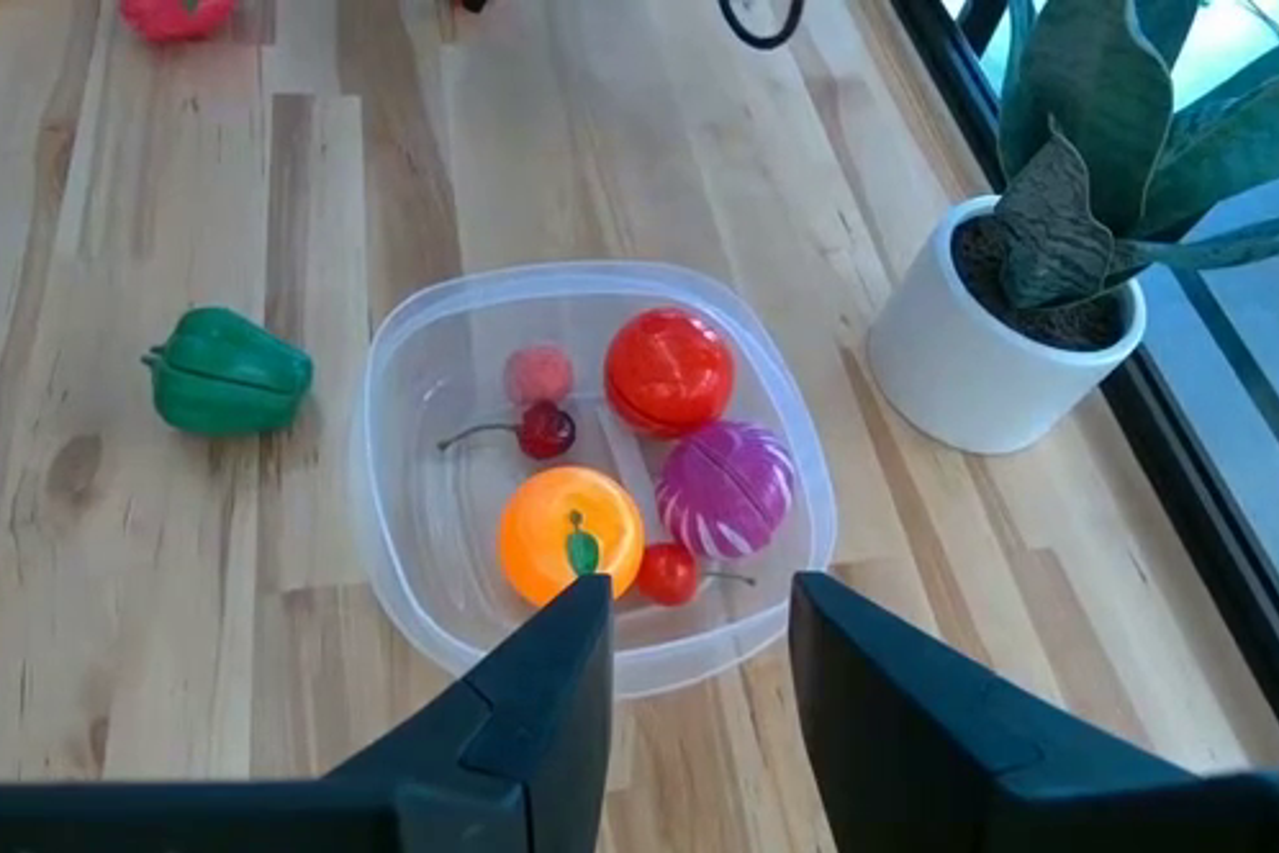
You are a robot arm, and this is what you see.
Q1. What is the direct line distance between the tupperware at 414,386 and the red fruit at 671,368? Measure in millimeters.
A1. It comes to 115 mm.

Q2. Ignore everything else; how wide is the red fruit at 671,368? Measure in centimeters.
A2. Maybe 5.0 cm.

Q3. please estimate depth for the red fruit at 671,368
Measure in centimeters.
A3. It's 31.8 cm away.

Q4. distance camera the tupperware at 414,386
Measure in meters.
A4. I'd say 0.358 m.

